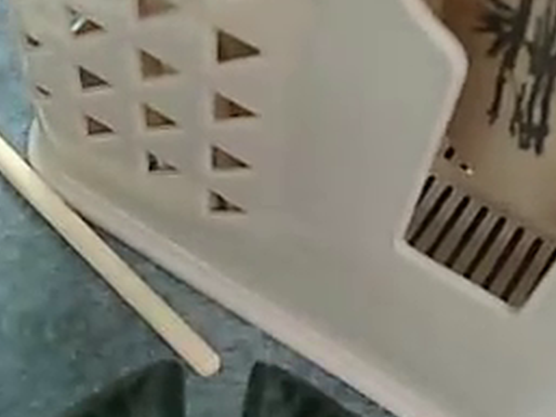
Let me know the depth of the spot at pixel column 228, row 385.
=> around 8.1 inches
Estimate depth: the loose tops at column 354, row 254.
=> I can't tell, because I don't see any loose tops.
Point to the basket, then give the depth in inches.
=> column 243, row 9, 5.5 inches
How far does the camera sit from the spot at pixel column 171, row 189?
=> around 7.7 inches
